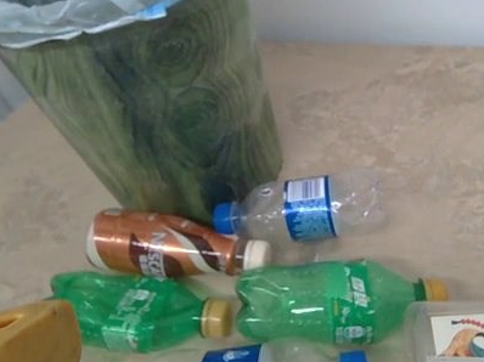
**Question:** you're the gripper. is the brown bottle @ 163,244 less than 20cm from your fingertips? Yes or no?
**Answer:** no

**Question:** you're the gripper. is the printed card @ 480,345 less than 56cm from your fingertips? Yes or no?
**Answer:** yes

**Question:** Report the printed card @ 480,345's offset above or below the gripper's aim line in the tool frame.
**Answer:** down: 16.7cm

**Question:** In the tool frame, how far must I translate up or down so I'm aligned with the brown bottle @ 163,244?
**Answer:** down: 18.8cm

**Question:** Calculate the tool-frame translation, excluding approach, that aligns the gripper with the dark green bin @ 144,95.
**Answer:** left: 13.1cm, then down: 5.1cm

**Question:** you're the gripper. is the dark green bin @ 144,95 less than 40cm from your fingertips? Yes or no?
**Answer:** yes

